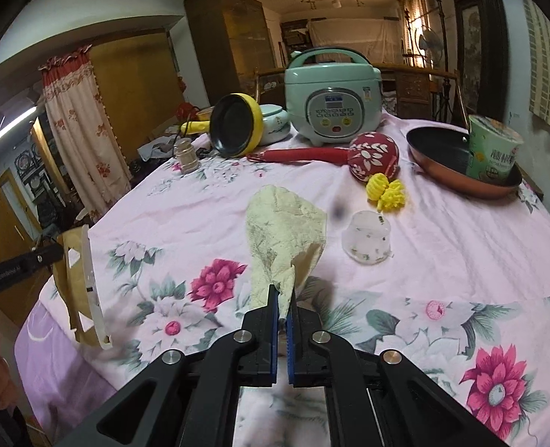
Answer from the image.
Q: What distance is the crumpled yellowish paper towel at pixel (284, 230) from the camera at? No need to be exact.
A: 0.14 meters
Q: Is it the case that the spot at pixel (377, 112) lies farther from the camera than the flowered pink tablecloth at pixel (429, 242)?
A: Yep
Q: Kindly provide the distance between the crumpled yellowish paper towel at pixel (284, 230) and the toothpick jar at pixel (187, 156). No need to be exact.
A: 0.45 meters
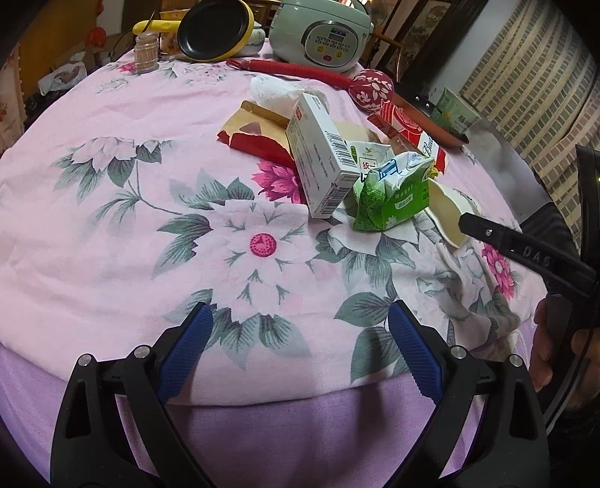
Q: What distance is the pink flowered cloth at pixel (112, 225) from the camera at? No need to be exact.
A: 0.11 meters
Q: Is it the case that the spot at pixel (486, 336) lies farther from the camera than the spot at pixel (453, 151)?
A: Nope
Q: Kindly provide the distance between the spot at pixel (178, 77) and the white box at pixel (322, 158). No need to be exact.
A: 0.29 meters
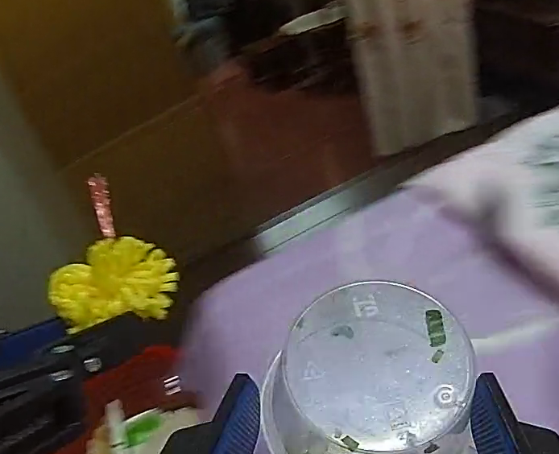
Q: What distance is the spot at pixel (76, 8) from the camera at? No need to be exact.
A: 1.26 meters
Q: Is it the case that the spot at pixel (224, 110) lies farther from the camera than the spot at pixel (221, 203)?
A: Yep
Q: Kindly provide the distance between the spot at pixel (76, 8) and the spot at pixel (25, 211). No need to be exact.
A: 0.60 meters
